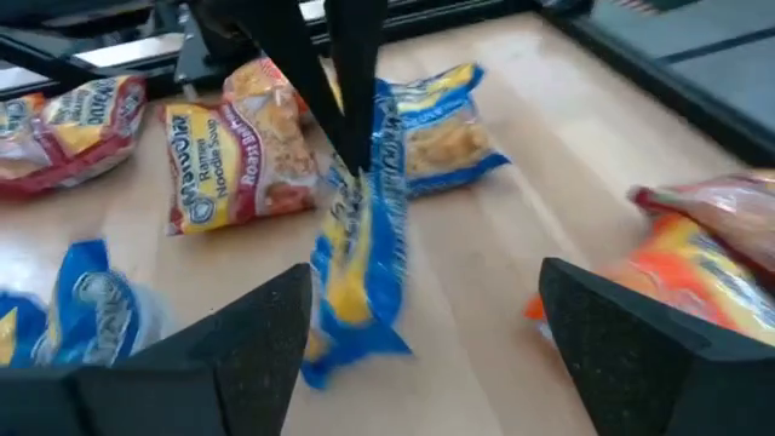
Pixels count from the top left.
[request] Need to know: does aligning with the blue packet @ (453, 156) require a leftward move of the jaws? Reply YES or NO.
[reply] NO.
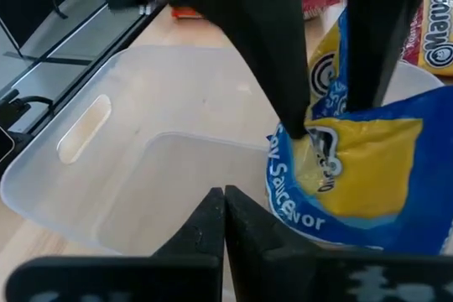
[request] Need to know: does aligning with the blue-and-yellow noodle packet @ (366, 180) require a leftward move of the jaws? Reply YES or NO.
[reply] NO.
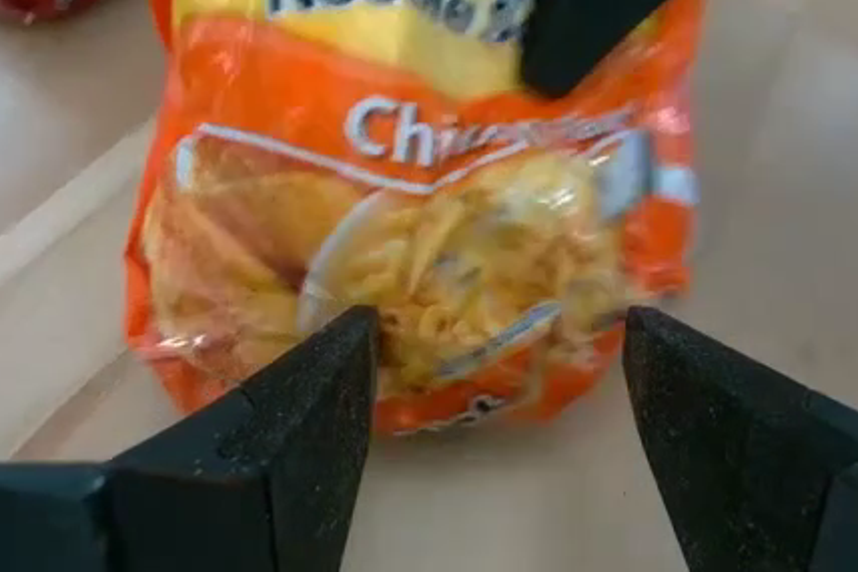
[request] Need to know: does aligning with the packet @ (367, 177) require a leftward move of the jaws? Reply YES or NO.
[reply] YES.
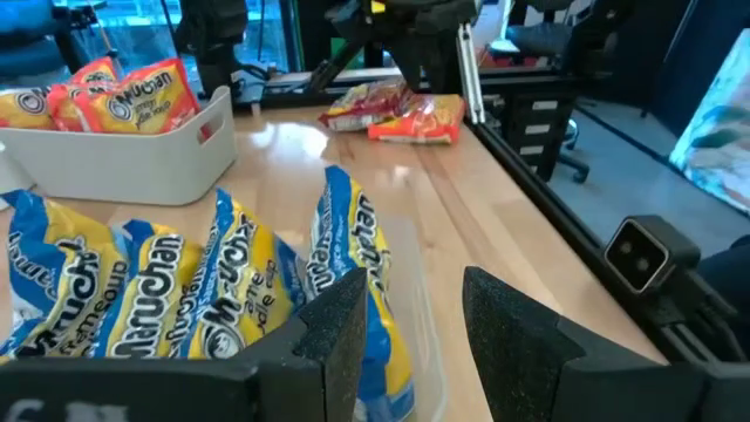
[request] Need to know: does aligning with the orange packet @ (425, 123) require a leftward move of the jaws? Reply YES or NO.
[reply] NO.
